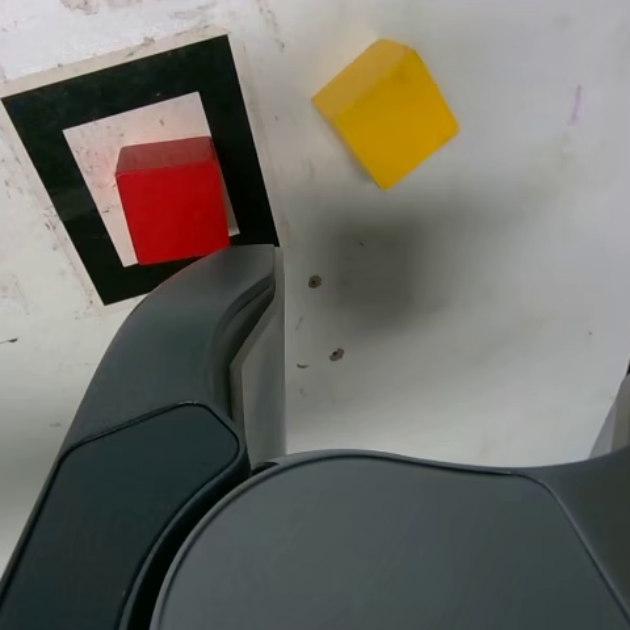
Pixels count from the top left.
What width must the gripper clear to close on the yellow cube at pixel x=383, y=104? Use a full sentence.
The yellow cube at pixel x=383, y=104 has a width of 4.1 cm.
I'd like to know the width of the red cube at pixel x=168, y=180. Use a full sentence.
The real width of the red cube at pixel x=168, y=180 is roughly 4.0 cm.
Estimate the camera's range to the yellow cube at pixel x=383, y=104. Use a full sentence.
Looking through the camera, the yellow cube at pixel x=383, y=104 is about 20.4 cm away.
